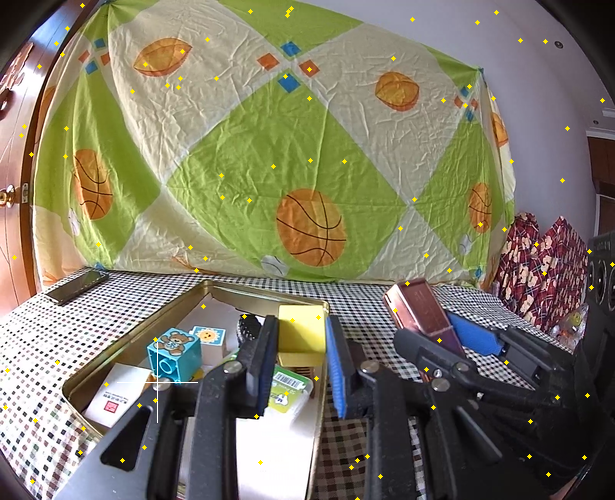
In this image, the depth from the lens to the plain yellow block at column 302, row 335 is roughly 11.9 centimeters.
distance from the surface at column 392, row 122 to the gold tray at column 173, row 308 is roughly 57.5 centimeters
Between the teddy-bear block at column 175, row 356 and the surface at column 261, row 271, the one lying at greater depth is the surface at column 261, row 271.
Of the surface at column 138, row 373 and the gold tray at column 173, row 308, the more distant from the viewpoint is the gold tray at column 173, row 308.
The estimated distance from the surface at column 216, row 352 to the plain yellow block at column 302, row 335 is 15.1 centimeters.
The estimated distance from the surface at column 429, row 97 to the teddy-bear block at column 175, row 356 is 74.8 centimeters.
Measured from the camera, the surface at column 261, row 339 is 9.8 centimeters away.
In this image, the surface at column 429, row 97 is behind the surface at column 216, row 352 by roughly 22.4 centimeters.
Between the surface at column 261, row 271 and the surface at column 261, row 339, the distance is 42.6 centimeters.
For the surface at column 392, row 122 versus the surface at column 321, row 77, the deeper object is the surface at column 392, row 122.
